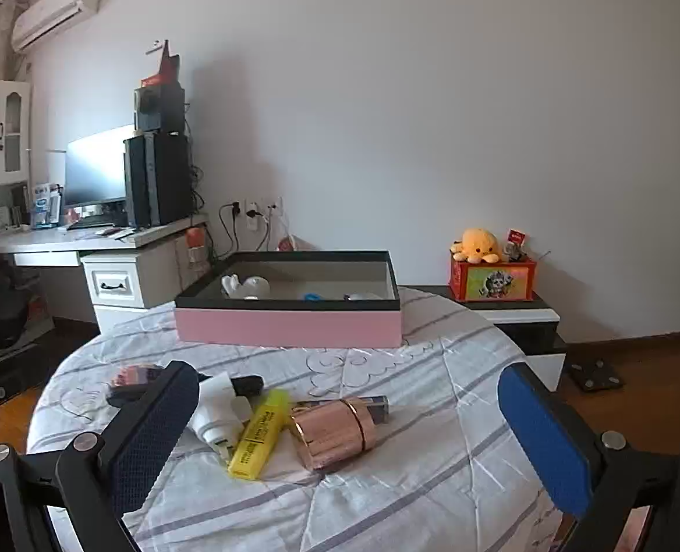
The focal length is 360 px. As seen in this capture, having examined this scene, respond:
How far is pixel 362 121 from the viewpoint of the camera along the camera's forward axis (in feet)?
4.545

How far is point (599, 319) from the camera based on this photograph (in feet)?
4.868

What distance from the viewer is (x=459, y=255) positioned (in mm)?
1319

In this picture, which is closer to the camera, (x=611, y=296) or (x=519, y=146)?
(x=519, y=146)

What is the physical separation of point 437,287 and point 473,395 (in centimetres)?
123.1

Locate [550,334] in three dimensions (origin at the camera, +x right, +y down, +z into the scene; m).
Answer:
(0.782, 0.223, 1.163)

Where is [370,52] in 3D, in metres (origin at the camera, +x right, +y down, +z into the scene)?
(0.126, -0.943, 1.299)

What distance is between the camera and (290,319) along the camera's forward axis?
40.8 centimetres

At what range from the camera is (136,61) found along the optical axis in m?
1.402

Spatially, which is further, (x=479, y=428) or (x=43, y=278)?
(x=43, y=278)

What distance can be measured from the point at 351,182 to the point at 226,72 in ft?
2.559

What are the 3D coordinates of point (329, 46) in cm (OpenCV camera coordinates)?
(-5.0, -97.8, 131.0)

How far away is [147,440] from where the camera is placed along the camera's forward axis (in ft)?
0.238

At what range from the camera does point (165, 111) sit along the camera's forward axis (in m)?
1.232

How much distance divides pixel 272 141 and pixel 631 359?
6.955 feet

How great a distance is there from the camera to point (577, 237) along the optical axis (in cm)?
139.2

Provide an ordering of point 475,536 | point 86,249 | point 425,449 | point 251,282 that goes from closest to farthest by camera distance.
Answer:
point 475,536
point 425,449
point 251,282
point 86,249

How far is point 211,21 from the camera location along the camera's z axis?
4.322 feet

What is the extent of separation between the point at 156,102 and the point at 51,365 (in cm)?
152.7

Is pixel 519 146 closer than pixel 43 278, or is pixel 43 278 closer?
pixel 519 146

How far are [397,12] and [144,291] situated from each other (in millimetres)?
1524

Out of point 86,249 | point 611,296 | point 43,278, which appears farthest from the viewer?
point 43,278

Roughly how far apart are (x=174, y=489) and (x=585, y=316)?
1.866 meters
